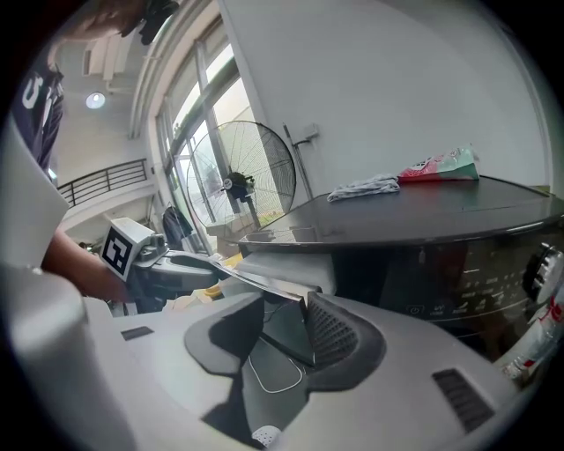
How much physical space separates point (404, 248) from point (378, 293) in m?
0.06

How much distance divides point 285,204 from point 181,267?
35.79 inches

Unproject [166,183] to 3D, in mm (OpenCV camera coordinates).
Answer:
(-3496, -1258, 3125)

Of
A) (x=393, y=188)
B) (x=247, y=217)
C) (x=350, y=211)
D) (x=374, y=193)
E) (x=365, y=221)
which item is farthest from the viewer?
(x=247, y=217)

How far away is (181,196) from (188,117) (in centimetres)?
194.6

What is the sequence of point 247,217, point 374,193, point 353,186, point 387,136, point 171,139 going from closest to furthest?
point 374,193 → point 353,186 → point 387,136 → point 247,217 → point 171,139

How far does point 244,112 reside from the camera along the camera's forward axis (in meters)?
1.27

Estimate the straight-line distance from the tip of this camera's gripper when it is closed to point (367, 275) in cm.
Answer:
8.7

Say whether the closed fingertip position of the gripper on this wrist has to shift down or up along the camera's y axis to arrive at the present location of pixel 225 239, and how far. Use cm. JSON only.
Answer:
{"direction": "down", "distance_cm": 9.0}

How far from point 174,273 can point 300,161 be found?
880 mm

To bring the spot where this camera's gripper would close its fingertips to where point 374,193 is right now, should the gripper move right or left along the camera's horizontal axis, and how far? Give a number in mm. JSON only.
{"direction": "right", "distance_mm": 216}

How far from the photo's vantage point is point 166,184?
10.176ft

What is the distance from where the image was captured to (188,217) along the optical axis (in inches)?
116.81

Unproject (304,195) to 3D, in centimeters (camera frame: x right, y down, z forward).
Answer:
(14.7, -20.4, 89.9)

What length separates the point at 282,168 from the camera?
3.077 ft

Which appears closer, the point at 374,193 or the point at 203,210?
the point at 374,193

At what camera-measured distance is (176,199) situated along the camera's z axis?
10.460 ft

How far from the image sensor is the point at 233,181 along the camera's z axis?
82.0 cm

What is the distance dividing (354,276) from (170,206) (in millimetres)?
3724

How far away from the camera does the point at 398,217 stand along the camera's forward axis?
0.402ft

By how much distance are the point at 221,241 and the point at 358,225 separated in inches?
57.93

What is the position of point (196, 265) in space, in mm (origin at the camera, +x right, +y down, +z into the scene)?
(-162, 75, 214)

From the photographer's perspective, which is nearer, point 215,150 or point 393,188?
point 393,188

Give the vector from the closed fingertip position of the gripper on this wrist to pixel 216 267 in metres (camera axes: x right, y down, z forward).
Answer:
(-0.103, 0.016, 0.093)

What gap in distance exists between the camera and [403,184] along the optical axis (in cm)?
27.4

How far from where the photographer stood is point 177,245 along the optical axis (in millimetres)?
2791

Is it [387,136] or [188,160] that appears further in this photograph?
[188,160]
